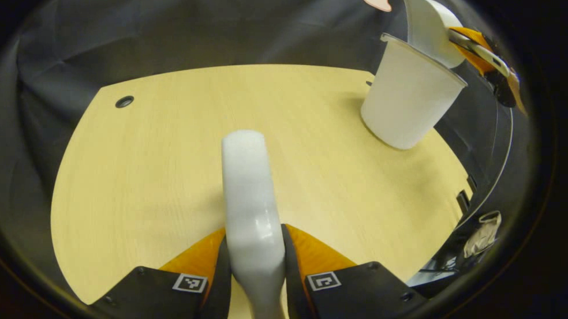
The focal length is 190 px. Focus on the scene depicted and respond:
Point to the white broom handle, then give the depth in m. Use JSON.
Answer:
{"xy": [249, 194], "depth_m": 0.126}

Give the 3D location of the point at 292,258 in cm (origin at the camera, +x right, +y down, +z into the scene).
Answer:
(0.8, 7.0, 9.9)

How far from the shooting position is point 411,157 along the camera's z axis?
405 mm

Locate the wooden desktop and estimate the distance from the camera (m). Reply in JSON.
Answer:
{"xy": [163, 164], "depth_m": 0.266}

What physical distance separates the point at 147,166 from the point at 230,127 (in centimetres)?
18.4

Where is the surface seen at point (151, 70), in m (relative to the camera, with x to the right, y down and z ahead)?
(-0.399, -0.307, 0.388)

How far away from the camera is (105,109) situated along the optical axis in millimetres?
297

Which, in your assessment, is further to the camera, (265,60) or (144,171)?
(265,60)

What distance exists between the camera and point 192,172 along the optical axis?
272mm

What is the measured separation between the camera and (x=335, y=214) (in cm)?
28.3

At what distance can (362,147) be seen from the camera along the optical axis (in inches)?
15.34

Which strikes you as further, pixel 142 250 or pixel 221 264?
pixel 142 250

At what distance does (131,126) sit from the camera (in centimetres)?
29.4

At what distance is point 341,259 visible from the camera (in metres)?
0.092

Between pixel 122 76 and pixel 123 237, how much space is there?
1.760 feet

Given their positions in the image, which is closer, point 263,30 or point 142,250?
point 142,250

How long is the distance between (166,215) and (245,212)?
0.185m

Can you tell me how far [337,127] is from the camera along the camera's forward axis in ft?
1.358
